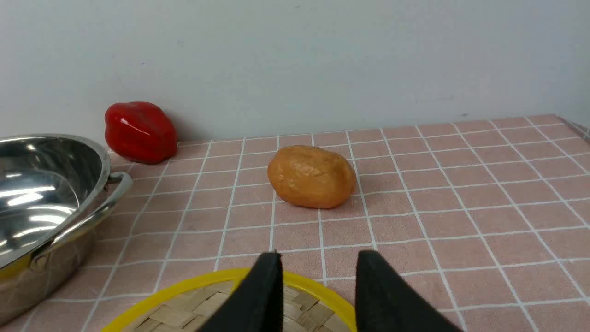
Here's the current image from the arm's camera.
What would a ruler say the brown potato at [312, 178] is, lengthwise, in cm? About 8.4 cm
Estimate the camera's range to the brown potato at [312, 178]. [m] About 0.368 m
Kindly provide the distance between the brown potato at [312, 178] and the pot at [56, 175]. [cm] About 25.9 cm
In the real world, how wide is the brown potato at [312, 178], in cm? About 5.6 cm
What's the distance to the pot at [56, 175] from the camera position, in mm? About 418 mm
